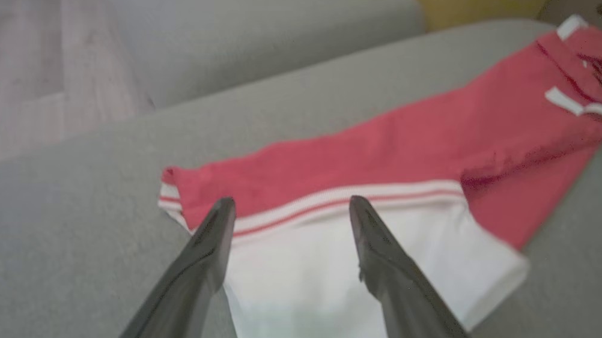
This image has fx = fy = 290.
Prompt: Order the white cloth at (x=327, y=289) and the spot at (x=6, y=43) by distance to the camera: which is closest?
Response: the white cloth at (x=327, y=289)

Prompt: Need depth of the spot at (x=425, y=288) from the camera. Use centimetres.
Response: approximately 6.8cm

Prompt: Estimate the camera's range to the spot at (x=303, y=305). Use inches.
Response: approximately 5.3in

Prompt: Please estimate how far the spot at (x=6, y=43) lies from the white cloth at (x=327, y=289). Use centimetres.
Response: approximately 160.9cm

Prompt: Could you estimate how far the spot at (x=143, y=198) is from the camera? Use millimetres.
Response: approximately 207mm

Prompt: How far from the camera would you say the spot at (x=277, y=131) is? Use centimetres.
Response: approximately 26.3cm

